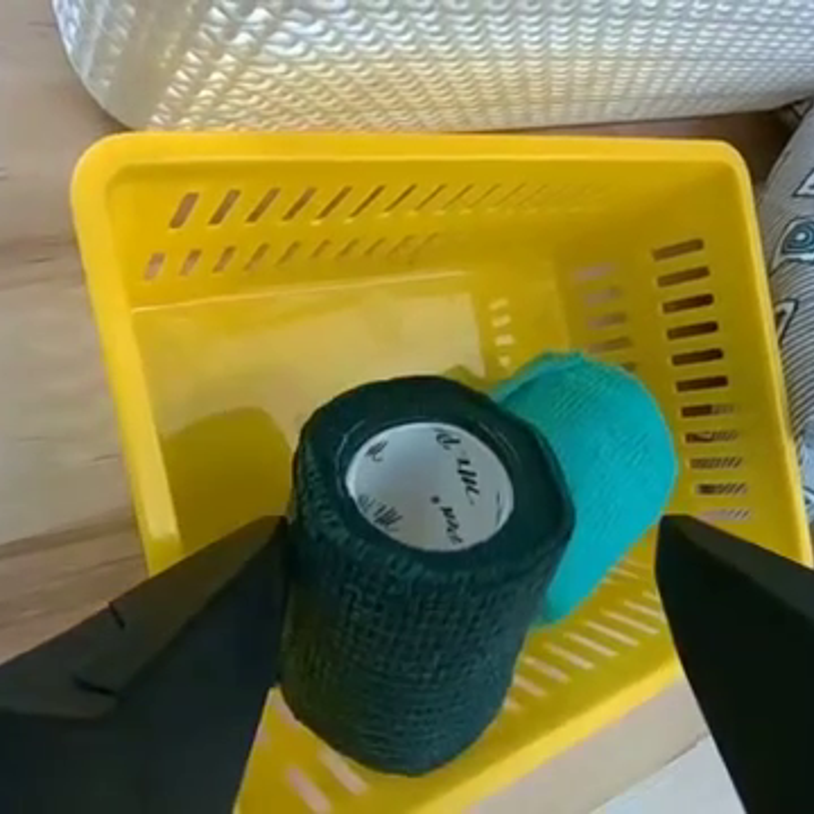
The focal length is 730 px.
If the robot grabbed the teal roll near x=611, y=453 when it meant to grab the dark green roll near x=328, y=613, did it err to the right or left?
right

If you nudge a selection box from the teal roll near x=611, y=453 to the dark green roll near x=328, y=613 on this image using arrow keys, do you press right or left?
left

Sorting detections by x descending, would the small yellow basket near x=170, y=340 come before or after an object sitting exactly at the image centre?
after

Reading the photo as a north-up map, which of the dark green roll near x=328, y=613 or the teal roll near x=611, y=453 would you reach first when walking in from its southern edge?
the dark green roll

